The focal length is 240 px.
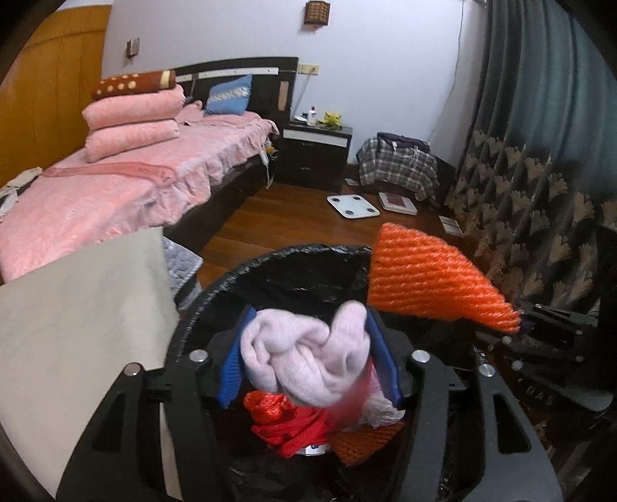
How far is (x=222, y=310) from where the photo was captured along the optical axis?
0.252 metres

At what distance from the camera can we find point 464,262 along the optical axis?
14.3cm

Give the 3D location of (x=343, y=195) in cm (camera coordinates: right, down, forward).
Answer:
(23.8, -42.1, 167.9)

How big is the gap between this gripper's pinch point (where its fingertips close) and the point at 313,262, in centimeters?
19.3

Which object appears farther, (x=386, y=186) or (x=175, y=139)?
(x=386, y=186)

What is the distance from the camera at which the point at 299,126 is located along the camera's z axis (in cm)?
148.0

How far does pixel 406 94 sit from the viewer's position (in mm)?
1468

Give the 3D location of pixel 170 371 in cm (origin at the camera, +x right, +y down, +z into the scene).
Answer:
(-5.3, 4.4, 7.0)

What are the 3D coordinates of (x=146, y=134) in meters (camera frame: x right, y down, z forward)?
(-0.878, -0.636, 0.923)

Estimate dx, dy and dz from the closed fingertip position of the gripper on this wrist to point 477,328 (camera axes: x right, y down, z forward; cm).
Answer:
(11.8, 1.8, 0.0)

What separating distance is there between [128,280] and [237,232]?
3.190 feet

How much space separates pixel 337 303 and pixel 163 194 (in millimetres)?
743

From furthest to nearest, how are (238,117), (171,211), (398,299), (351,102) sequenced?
(351,102), (238,117), (171,211), (398,299)

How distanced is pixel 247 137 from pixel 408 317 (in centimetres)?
138.8

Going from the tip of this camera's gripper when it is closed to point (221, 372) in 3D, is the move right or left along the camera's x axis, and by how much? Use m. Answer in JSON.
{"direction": "left", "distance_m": 0.031}

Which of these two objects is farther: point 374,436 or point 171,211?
point 171,211

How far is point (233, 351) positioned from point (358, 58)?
2075mm

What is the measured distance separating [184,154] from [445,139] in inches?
75.35

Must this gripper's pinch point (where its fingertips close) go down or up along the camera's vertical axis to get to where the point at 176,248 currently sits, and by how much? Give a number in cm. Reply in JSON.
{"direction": "up", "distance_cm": 4.5}

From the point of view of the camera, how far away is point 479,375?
2.31 inches

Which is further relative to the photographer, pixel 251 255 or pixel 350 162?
pixel 350 162

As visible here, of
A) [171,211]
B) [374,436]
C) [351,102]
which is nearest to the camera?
[374,436]

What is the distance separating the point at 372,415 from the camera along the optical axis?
0.767 ft

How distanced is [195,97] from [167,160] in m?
1.413

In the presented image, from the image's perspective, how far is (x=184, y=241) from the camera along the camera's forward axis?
87.5 cm

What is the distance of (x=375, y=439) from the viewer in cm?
22.6

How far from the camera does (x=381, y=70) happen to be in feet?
4.583
